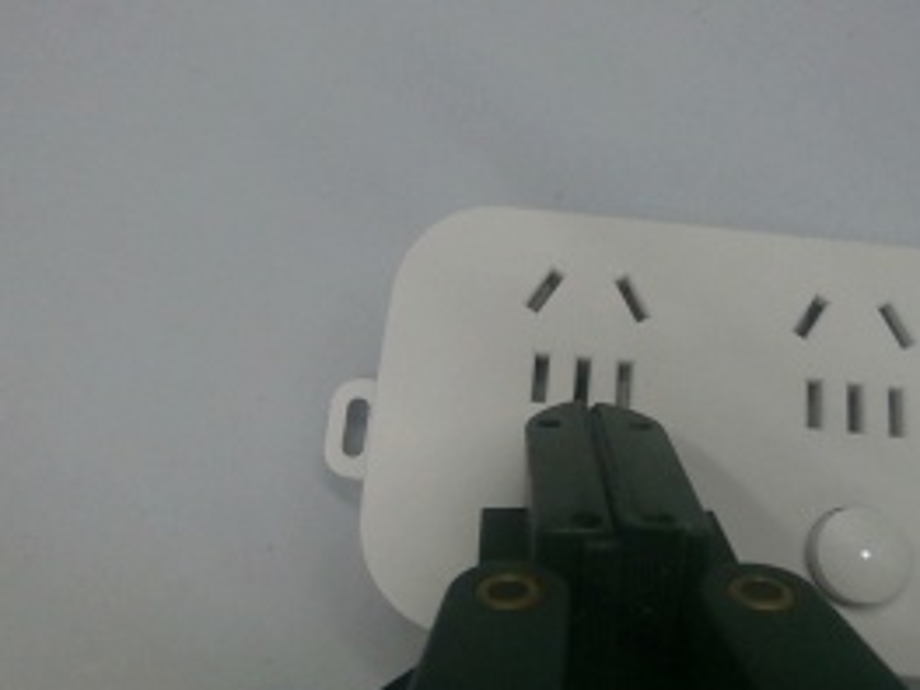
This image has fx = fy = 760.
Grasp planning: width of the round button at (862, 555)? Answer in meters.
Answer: 0.015
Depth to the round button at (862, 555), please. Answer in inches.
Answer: 4.3
